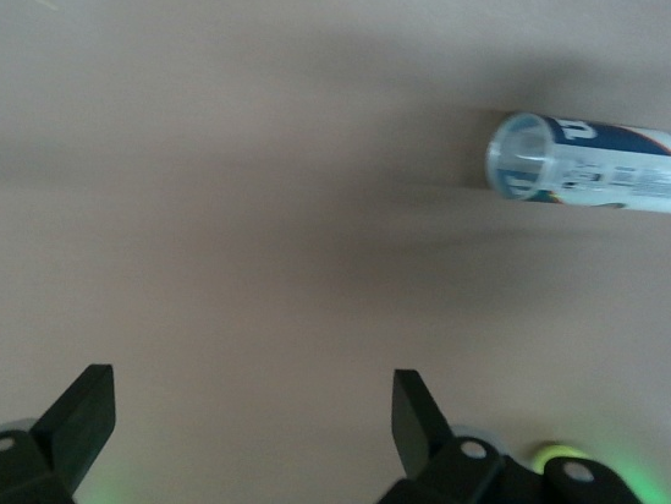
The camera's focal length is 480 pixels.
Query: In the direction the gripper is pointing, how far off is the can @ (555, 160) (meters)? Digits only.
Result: 0.206
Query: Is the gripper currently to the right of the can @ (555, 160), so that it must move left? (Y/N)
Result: N
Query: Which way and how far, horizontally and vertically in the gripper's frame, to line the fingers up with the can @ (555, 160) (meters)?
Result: 0.219 right / 0.087 up
